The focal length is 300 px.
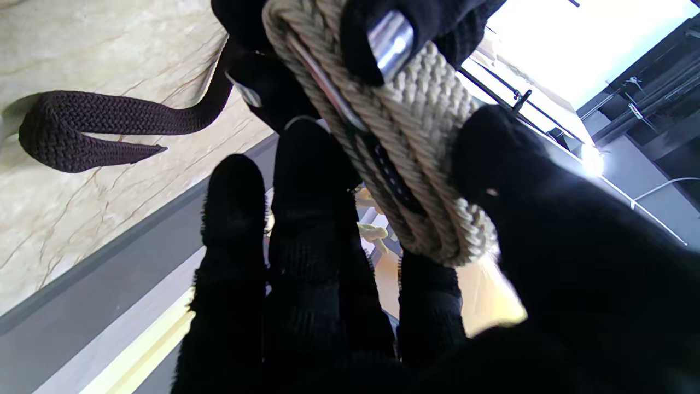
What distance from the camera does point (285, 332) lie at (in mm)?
77

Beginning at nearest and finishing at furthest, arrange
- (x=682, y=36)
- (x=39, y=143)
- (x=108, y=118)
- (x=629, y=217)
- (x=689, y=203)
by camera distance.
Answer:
(x=629, y=217) < (x=39, y=143) < (x=108, y=118) < (x=689, y=203) < (x=682, y=36)

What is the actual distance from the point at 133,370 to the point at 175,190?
226 millimetres

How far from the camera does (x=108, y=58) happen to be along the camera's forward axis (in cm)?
21.4

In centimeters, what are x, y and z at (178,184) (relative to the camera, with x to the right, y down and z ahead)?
(-24.3, -1.7, 42.1)

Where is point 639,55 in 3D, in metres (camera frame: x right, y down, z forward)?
(3.458, -1.687, 3.490)

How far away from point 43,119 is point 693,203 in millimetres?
4661

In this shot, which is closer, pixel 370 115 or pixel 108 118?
pixel 370 115

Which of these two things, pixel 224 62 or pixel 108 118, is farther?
pixel 224 62

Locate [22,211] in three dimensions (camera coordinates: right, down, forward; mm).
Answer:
(-265, 12, 237)

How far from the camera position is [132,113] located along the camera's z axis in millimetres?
252

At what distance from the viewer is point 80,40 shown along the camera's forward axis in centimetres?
19.0

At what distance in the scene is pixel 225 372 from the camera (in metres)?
0.075

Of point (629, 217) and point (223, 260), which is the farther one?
point (223, 260)

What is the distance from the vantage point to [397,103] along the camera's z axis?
8.0 centimetres

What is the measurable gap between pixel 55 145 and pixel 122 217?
21.1 cm

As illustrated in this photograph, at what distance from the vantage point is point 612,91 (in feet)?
12.230

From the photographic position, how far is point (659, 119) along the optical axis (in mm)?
3387

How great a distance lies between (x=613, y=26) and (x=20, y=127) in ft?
15.725

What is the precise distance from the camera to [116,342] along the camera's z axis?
1.018 feet

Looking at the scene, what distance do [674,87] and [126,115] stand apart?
5.079 metres

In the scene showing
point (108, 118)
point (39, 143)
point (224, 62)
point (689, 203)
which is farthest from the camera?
point (689, 203)

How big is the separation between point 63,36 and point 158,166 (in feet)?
0.634
